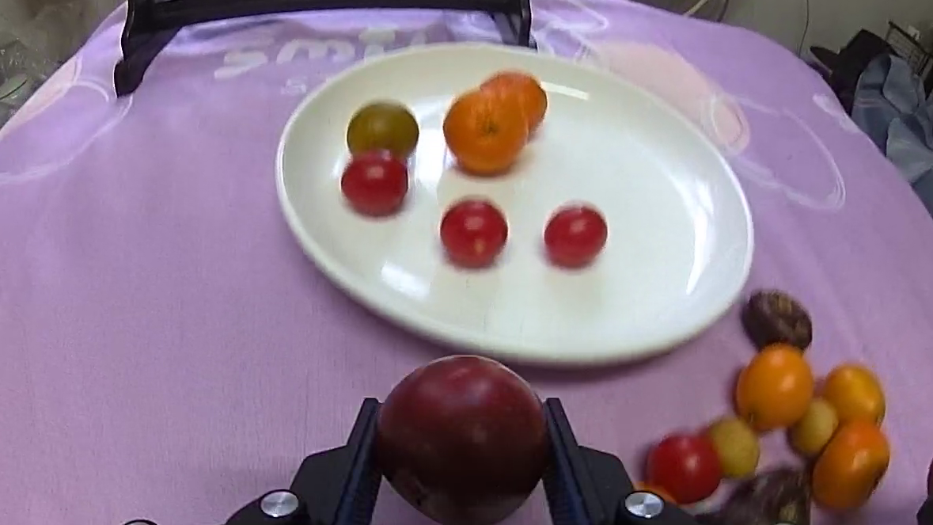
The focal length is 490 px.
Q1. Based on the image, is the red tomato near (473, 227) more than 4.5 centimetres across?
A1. no

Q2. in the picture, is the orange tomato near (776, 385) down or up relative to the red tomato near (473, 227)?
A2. down

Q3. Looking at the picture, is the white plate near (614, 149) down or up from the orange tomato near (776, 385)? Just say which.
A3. up

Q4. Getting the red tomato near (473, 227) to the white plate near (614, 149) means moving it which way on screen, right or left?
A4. right

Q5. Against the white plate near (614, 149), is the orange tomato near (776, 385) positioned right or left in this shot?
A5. right

